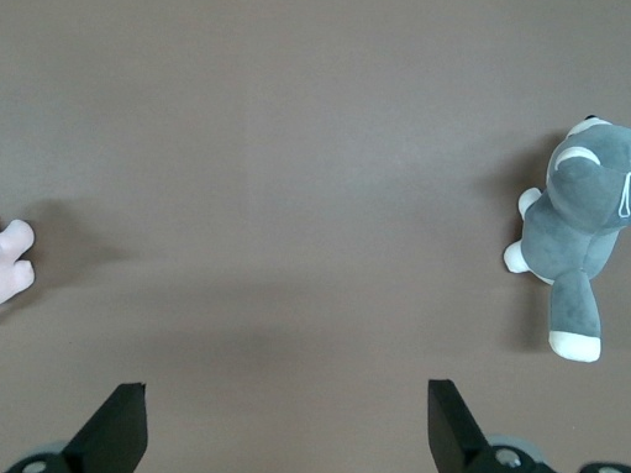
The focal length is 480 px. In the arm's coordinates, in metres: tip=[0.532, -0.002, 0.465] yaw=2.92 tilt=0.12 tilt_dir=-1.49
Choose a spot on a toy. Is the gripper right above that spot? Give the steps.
Toy: at (608, 175)
Spot straight below the gripper: (320, 259)
Error right in the picture ≈ 0.296 m
Error up in the picture ≈ 0.094 m
Picture right, in the arm's axes = (cos(yaw), sin(yaw)) = (cos(2.92), sin(2.92)) = (-0.976, 0.220)
Picture up, in the arm's axes = (-sin(yaw), cos(yaw)) = (-0.220, -0.976)
Move = error right × picture right + error up × picture up = 0.296 × (-0.976, 0.220) + 0.094 × (-0.220, -0.976) = (-0.310, -0.027) m
Target = tip + move = (0.532, -0.002) + (-0.310, -0.027) = (0.222, -0.029) m
Distance to move = √((-0.310)² + (-0.027)²) = 0.311 m
Lined up (within 0.02 m)? 0.311 ≥ 0.02, so no
